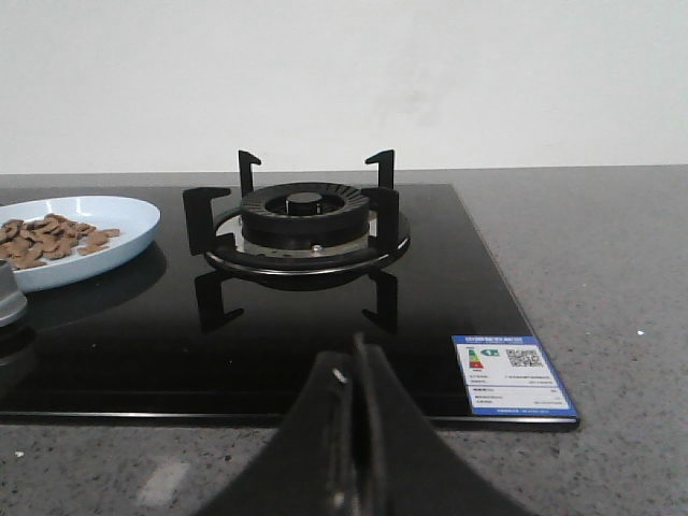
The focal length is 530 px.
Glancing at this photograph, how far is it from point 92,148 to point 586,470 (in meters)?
0.718

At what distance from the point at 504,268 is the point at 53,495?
0.322 metres

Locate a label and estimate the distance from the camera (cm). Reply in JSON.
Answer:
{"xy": [511, 376], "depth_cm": 26.7}

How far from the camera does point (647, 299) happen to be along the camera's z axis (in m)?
0.359

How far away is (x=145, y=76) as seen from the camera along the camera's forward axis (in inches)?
27.36

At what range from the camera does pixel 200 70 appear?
0.689 m

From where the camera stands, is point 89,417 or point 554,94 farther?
point 554,94

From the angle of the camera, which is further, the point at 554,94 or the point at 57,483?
the point at 554,94

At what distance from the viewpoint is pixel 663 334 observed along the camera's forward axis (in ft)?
1.038

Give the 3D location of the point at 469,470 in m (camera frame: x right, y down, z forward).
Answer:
(0.017, 0.030, 0.070)

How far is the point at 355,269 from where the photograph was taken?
0.392 metres

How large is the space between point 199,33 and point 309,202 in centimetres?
35.7

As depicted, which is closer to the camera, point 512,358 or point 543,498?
point 543,498

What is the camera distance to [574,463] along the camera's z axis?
222 millimetres

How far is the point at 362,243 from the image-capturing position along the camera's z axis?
421mm

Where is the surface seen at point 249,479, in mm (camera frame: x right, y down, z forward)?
(-12, 30, 69)

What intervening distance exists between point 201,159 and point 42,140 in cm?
22.0

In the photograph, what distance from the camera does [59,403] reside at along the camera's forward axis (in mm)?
262
